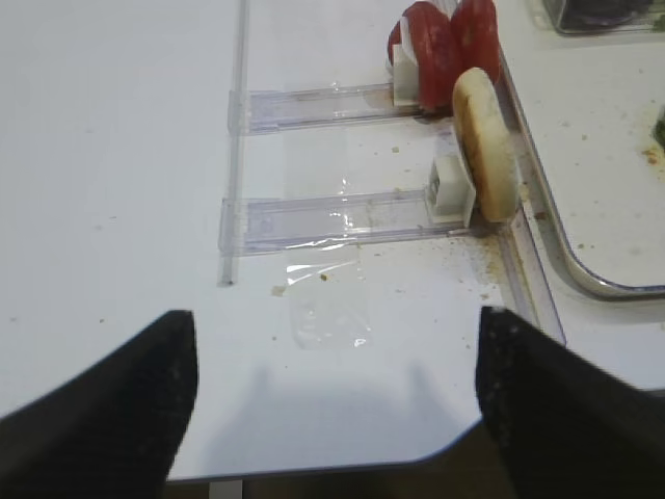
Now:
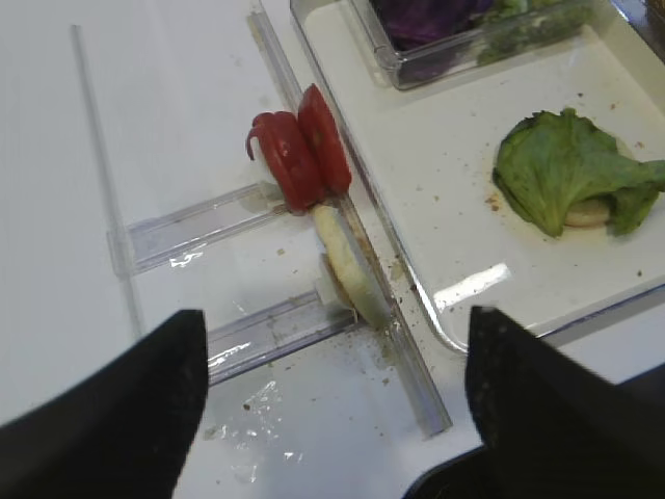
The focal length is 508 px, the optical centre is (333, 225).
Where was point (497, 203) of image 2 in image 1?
[655, 156]
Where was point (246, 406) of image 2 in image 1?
[323, 277]
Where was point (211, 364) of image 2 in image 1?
[297, 230]
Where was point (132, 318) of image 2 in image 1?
[231, 175]
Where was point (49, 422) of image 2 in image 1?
on the gripper
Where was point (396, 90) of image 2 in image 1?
[556, 34]
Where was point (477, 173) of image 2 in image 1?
[636, 124]
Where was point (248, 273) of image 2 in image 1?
[358, 160]
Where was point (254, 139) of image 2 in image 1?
[404, 19]
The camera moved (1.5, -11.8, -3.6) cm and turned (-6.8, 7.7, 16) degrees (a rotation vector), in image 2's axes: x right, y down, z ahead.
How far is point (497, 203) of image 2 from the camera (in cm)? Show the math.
Same point in image 1: (655, 156)
Lens distortion: small
Corrected for the turn = (655, 156) rotated by (6.8, -7.7, -16) degrees = (538, 26)
Disparity in y = 26 - 203 = -177 px
Pixels from centre = 26 - 225 = -199 px
Depth = (focal length * move down - pixels from centre * move ahead) / disparity = (508 * (-11.8) - (-199) * (-3.6)) / (-177) = (-5994.4 - 716.4) / (-177) = -6710.8 / (-177) = 37.9 cm
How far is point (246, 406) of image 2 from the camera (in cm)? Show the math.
Same point in image 1: (323, 277)
Lens distortion: small
Corrected for the turn = (323, 277) rotated by (6.8, -7.7, -16) degrees = (262, 228)
Disparity in y = 228 - 406 = -178 px
Pixels from centre = 228 - 225 = 3 px
Depth = (focal length * move down - pixels from centre * move ahead) / disparity = (508 * (-11.8) - 3 * (-3.6)) / (-178) = (-5994.4 - (-10.8)) / (-178) = -5983.6 / (-178) = 33.6 cm
